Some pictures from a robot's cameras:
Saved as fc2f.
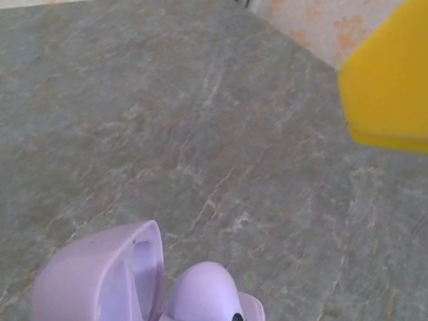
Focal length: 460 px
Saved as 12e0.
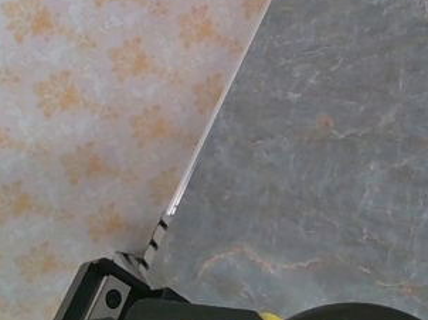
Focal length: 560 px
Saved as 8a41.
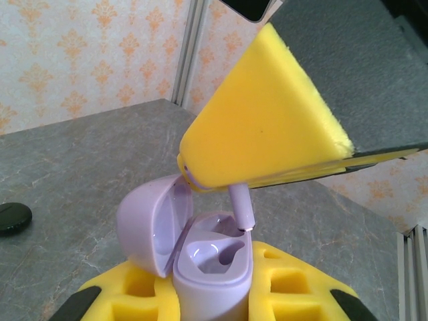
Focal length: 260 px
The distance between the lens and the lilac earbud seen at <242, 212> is 75 millimetres.
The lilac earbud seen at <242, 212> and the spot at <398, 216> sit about 711 millimetres from each other.
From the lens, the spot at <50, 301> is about 281 millimetres away.
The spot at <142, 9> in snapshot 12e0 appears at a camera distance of 668 millimetres.
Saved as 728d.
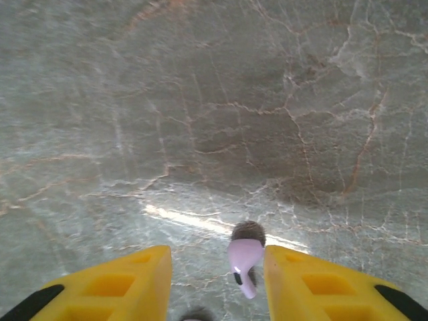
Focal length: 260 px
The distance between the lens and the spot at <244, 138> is 109 millimetres.
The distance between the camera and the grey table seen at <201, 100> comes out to 109 millimetres.
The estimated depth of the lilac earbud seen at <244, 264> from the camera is 114 millimetres.
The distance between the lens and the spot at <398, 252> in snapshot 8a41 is 514 millimetres.
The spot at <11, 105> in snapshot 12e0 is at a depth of 646 millimetres.
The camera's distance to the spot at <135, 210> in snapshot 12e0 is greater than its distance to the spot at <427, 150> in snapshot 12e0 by 352 millimetres.
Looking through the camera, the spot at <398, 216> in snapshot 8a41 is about 621 millimetres away.
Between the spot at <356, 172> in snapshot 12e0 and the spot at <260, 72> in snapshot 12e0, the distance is 200 millimetres.
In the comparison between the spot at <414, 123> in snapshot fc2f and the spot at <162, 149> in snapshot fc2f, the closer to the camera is the spot at <414, 123> in snapshot fc2f.
